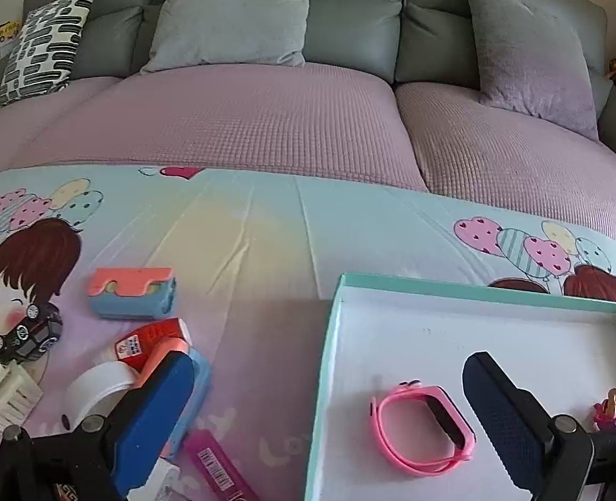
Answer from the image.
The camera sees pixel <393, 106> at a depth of 0.623m.
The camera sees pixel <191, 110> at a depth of 0.477m.
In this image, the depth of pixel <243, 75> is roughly 0.590m.
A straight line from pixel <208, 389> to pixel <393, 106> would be 0.631m long.
